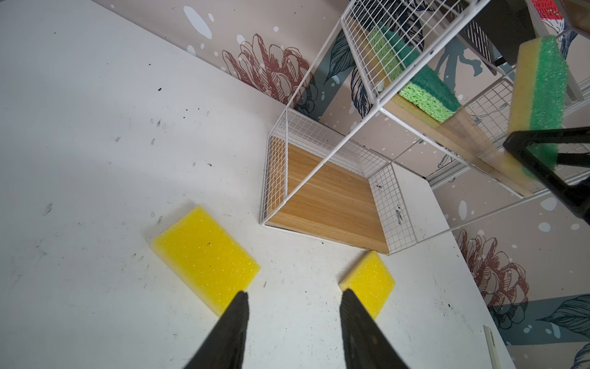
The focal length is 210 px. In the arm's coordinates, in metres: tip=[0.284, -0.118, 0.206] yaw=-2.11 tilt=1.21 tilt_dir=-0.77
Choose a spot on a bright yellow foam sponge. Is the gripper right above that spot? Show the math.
Bright yellow foam sponge: pixel (195, 246)
Going straight down, the gripper lands at: (196, 336)
Offset right in the picture: about -0.029 m
Offset up in the picture: about 0.080 m
Picture right, in the arm's axes = (cos(yaw), sin(yaw)) = (cos(-2.11), sin(-2.11)) = (-0.513, -0.858)
Picture up, in the arm's axes = (-sin(yaw), cos(yaw)) = (0.858, -0.513)
Move = offset right * picture right + offset up * picture up = -0.029 * (-0.513, -0.858) + 0.080 * (0.858, -0.513) = (0.084, -0.016) m
Target = tip + move = (0.284, -0.118) + (0.084, -0.016) = (0.368, -0.134) m
Distance to move = sqrt(0.084^2 + (-0.016)^2) = 0.086 m
Lined up (within 0.02 m)? 0.086 >= 0.02, so no
